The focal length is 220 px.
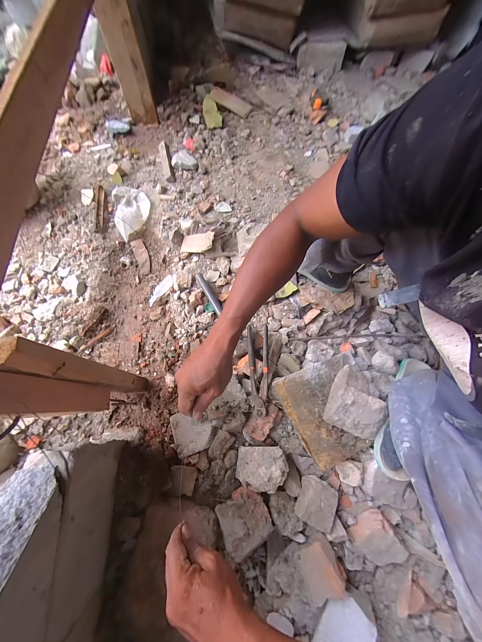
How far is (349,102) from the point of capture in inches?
42.21

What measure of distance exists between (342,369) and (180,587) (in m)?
0.440

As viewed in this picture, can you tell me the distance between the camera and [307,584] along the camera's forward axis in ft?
1.383

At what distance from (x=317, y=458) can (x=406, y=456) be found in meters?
0.190

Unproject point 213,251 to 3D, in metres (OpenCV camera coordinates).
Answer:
(-0.086, -0.217, 0.684)

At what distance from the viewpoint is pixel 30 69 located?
0.901 ft

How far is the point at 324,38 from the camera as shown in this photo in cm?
105.2

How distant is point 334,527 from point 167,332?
23.14 inches

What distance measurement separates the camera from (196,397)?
1.084ft

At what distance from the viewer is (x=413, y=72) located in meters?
1.122

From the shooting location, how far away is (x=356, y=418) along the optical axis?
1.501ft

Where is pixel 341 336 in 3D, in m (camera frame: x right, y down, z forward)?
(0.266, 0.042, 0.583)

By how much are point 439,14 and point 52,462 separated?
2036mm

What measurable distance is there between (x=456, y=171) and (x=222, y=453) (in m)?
0.578

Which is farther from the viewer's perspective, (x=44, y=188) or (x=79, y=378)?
(x=44, y=188)

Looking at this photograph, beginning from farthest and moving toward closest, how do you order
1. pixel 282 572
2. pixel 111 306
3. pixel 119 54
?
pixel 119 54
pixel 111 306
pixel 282 572

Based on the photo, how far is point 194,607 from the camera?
24.6cm

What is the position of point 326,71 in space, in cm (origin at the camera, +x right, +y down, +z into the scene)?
(42.5, -124.2, 109.6)

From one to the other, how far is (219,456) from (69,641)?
0.307 metres

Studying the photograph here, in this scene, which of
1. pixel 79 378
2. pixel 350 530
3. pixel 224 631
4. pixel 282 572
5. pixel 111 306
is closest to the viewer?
pixel 224 631

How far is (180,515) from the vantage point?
1.441 ft

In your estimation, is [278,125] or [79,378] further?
[278,125]

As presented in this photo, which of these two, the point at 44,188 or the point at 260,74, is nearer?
the point at 44,188
